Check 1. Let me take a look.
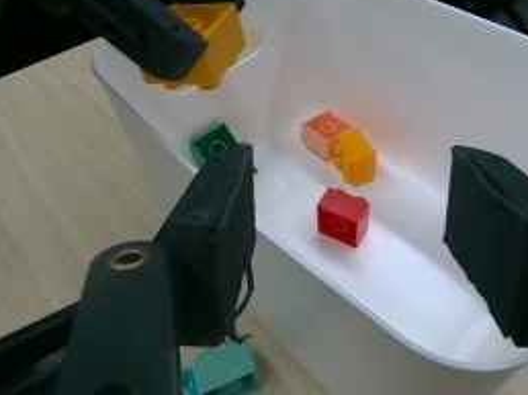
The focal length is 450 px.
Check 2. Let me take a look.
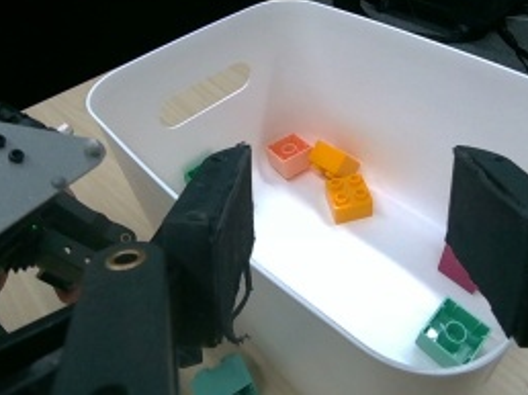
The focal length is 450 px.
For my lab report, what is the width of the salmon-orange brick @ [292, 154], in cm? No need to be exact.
around 4 centimetres

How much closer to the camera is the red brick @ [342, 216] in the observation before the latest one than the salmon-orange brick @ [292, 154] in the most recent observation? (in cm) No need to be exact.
9 centimetres

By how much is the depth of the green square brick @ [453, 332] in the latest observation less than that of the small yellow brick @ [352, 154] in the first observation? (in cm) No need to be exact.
7 centimetres

